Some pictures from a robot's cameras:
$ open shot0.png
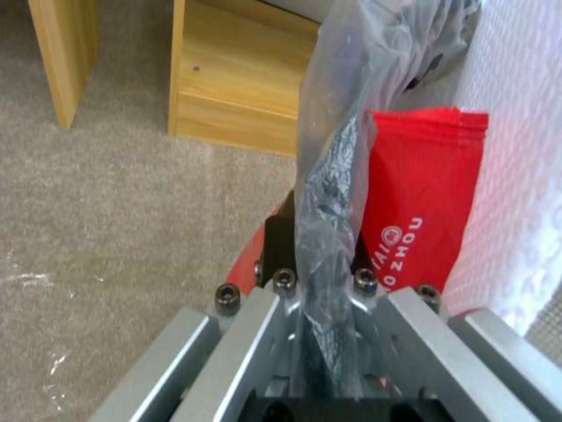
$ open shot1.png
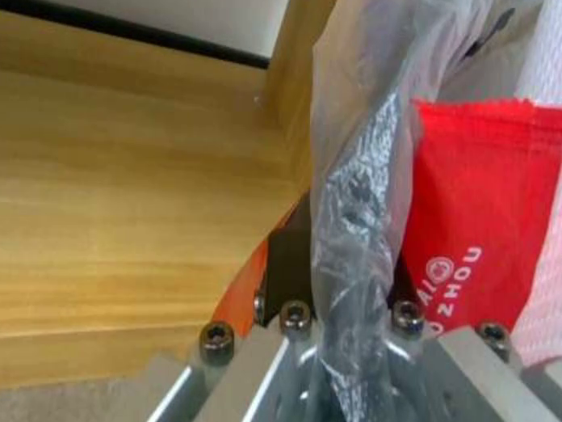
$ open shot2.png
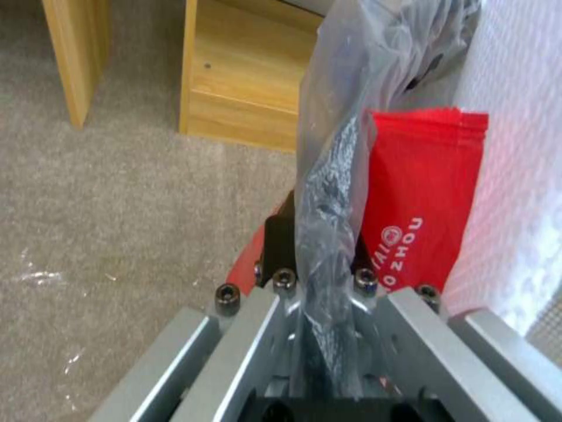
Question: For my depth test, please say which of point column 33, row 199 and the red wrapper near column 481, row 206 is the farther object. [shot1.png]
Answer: Point column 33, row 199

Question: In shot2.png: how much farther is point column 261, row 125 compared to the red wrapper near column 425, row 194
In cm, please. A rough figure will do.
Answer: Approximately 51cm

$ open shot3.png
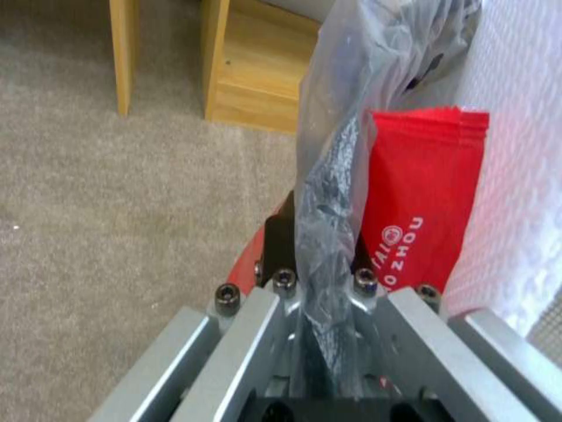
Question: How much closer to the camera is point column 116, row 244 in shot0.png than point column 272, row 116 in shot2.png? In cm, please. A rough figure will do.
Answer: 14cm

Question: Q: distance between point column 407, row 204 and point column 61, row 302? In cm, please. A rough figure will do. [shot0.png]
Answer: Approximately 48cm

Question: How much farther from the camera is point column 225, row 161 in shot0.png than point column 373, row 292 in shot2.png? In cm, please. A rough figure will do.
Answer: 54cm

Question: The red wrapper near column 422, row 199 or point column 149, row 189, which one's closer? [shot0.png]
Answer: The red wrapper near column 422, row 199

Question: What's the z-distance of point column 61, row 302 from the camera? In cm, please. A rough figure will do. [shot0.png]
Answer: Approximately 41cm

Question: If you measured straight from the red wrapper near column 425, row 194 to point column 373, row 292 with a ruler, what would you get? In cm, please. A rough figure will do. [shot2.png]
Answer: Approximately 5cm

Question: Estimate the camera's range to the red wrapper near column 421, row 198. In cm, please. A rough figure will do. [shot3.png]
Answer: Approximately 12cm

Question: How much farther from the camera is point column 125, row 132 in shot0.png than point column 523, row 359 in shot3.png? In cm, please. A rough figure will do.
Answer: 52cm

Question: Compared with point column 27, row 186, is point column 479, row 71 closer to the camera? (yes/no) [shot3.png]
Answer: Yes

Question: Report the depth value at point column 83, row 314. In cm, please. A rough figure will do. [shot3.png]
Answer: Approximately 44cm

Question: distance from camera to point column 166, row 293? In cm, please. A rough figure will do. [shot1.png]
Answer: Approximately 45cm

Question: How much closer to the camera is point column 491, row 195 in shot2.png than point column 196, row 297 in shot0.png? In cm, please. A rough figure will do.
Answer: 37cm

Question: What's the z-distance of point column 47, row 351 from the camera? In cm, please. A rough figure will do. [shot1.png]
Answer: Approximately 40cm

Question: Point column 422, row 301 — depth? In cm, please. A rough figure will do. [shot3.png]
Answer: Approximately 8cm

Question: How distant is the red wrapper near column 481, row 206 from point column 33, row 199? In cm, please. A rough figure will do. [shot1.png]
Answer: Approximately 47cm

